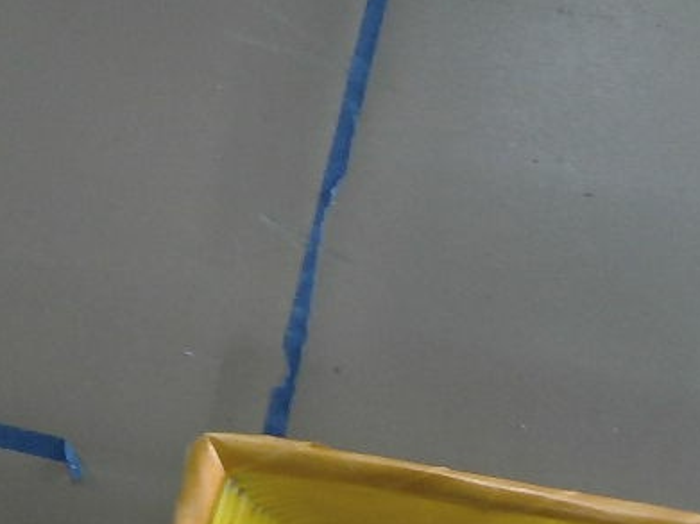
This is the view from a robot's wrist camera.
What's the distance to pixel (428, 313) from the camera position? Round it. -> 15 inches
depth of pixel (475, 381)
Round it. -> 14 inches
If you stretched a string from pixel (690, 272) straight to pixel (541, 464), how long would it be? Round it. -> 4 inches
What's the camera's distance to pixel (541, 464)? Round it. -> 14 inches
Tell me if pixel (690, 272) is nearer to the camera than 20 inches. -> Yep
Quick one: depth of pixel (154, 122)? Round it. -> 16 inches
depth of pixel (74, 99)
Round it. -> 16 inches
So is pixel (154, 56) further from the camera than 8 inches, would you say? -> Yep
